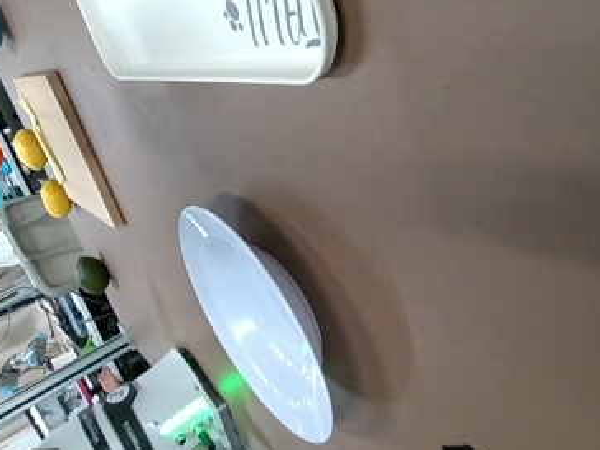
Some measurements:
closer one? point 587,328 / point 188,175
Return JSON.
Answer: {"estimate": "point 587,328"}
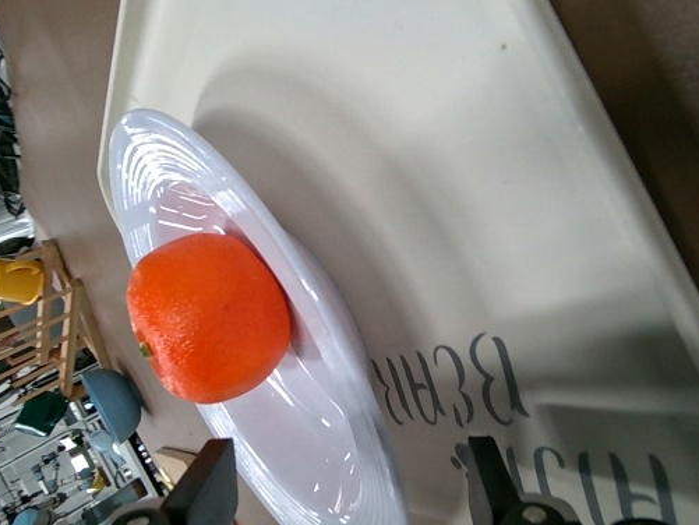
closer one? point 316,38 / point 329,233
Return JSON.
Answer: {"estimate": "point 316,38"}
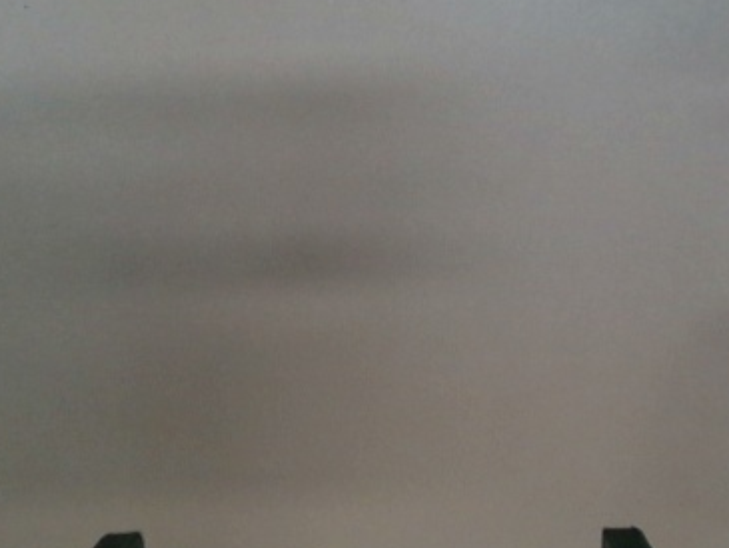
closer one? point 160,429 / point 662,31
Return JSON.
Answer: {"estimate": "point 662,31"}
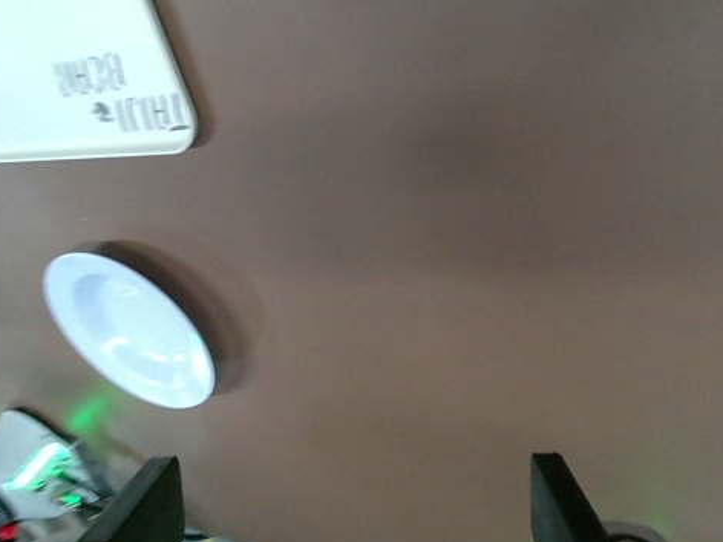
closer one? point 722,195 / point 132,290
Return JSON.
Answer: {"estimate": "point 722,195"}
